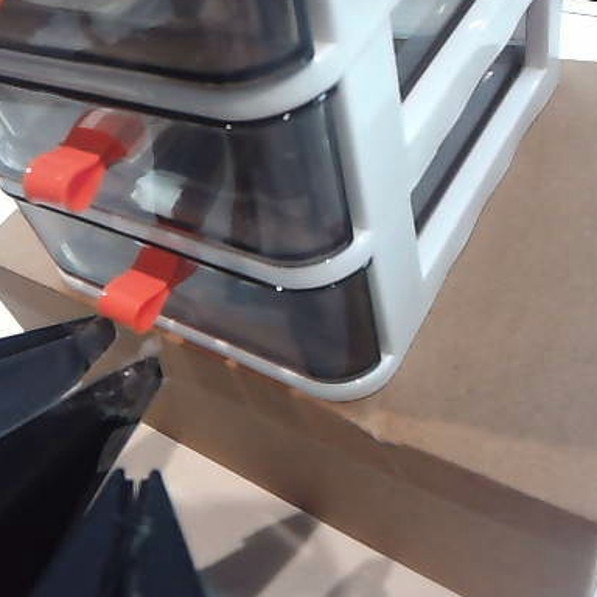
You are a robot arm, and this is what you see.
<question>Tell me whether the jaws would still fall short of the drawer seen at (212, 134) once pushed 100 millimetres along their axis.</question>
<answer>no</answer>
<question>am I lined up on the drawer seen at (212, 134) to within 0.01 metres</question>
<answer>no</answer>
